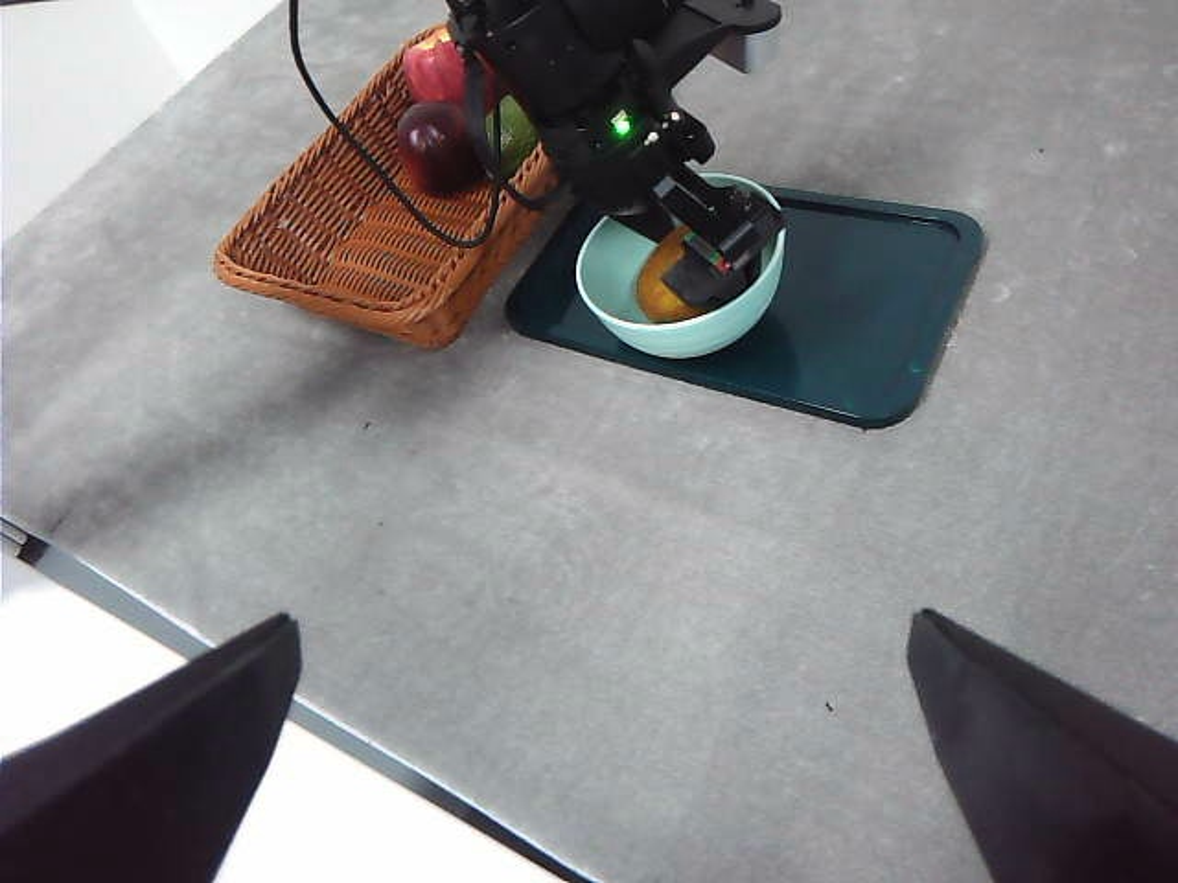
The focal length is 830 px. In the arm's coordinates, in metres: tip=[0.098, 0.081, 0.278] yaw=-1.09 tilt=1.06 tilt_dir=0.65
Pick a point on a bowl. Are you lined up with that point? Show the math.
Bowl: at (617, 319)
Going straight down, the gripper lands: below the picture
Gap right in the picture ≈ -0.056 m
Gap up in the picture ≈ 0.298 m
Picture right, in the arm's axes = (cos(yaw), sin(yaw)) = (cos(-1.09), sin(-1.09)) = (0.462, -0.887)
Picture up, in the arm's axes = (-sin(yaw), cos(yaw)) = (0.887, 0.462)
Move = gap right × picture right + gap up × picture up = -0.056 × (0.462, -0.887) + 0.298 × (0.887, 0.462) = (0.238, 0.187) m
Goal = tip + move = (0.098, 0.081) + (0.238, 0.187) = (0.336, 0.268) m
Distance to move = √(0.238² + 0.187²) = 0.303 m
Lined up (within 0.02 m)? 0.303 ≥ 0.02, so no
